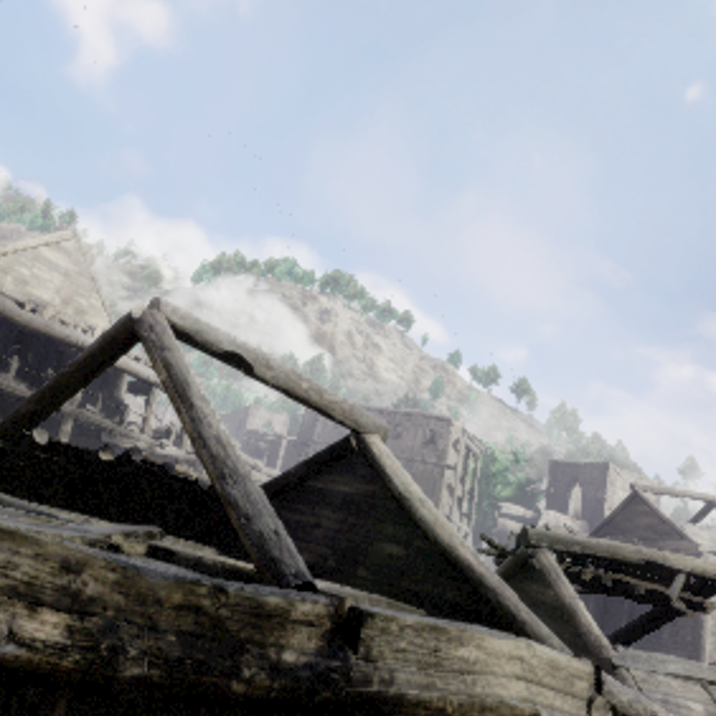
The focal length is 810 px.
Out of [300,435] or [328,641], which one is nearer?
[328,641]

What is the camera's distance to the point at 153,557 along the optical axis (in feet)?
30.4

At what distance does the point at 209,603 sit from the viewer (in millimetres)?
6714

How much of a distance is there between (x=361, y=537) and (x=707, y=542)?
34973mm

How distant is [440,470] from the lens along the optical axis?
171 ft

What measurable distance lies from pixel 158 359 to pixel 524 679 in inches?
225

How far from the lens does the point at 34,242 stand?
28.3 metres

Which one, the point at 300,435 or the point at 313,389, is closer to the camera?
the point at 313,389

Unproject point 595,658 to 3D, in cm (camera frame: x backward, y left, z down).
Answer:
(-1737, -447, 553)

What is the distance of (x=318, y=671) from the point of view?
295 inches

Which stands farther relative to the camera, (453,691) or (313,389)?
(313,389)

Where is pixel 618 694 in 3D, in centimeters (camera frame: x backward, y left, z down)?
(-1121, -314, 397)

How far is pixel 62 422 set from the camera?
1077 inches

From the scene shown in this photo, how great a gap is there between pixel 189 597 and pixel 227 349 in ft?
20.9

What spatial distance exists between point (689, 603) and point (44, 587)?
17.6 m

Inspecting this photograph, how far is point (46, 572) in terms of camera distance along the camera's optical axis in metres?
5.72

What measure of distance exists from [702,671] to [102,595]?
14.9 meters

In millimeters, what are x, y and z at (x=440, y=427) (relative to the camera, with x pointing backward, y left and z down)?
(-53096, -4957, 3869)

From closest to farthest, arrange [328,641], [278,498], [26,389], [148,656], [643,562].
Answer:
1. [148,656]
2. [328,641]
3. [278,498]
4. [643,562]
5. [26,389]

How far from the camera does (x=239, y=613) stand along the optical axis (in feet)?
22.8

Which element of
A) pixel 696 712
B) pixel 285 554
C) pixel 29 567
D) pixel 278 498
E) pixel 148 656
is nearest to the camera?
pixel 29 567

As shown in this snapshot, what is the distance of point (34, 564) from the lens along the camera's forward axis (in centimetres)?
566

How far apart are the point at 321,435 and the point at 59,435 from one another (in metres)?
29.5
